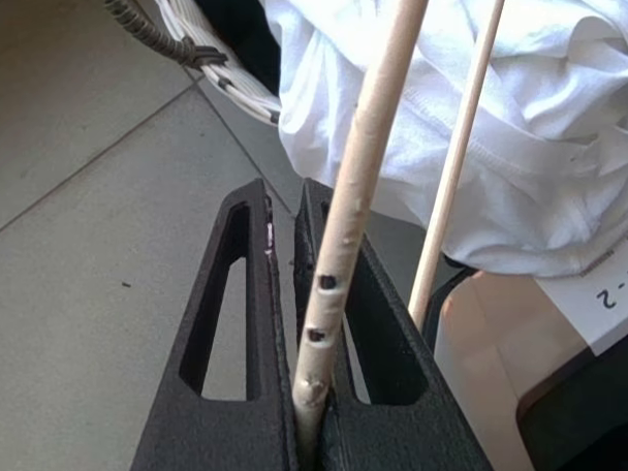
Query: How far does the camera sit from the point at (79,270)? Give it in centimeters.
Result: ~81.5 cm
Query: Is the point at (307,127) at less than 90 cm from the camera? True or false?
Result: true
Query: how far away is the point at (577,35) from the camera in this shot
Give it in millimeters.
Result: ~413 mm
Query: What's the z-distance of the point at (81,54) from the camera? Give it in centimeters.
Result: ~81.8 cm
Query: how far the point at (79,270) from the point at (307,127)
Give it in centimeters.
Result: ~47.5 cm
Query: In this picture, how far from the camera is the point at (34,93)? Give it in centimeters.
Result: ~81.7 cm
